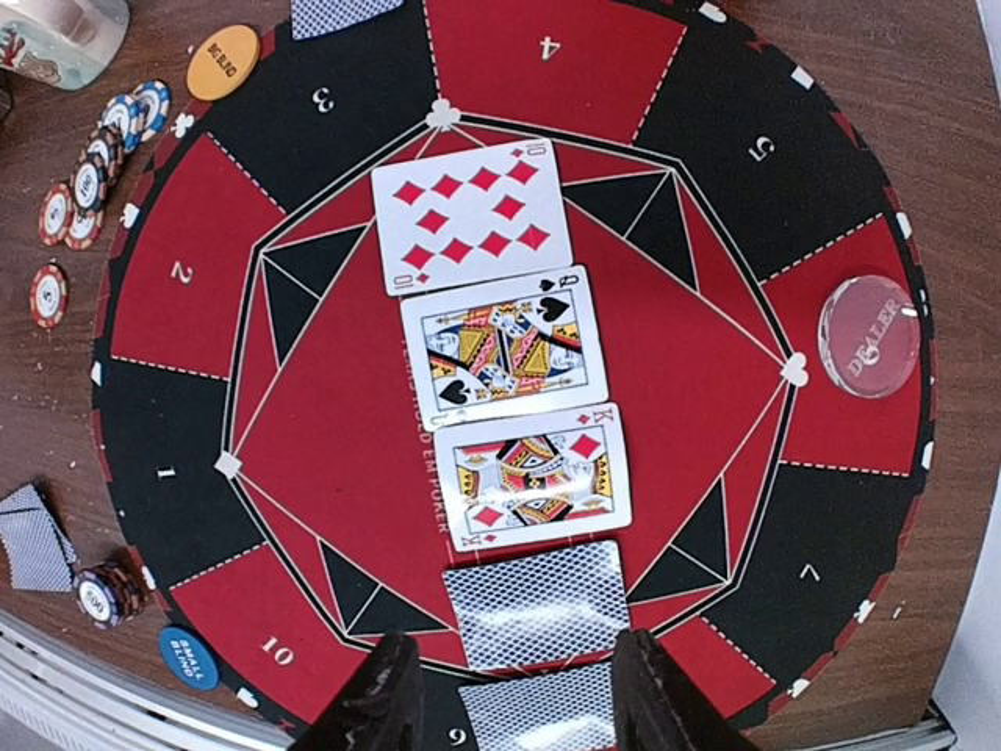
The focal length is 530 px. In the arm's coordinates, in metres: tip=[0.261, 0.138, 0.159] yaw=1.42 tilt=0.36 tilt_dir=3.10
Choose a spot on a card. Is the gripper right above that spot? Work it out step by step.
Card: pixel (466, 218)
Spot straight below the gripper: (526, 477)
Offset right in the picture: about -0.025 m
Offset up in the picture: about 0.118 m
Picture right, in the arm's axes = (cos(yaw), sin(yaw)) = (cos(1.42), sin(1.42)) = (0.150, 0.989)
Picture up, in the arm's axes = (-sin(yaw), cos(yaw)) = (-0.989, 0.150)
Move = offset right * picture right + offset up * picture up = -0.025 * (0.150, 0.989) + 0.118 * (-0.989, 0.150) = (-0.120, -0.007) m
Target = tip + move = (0.261, 0.138) + (-0.120, -0.007) = (0.141, 0.131) m
Distance to move = sqrt((-0.120)^2 + (-0.007)^2) = 0.120 m
Lined up (within 0.02 m)? 0.120 >= 0.02, so no
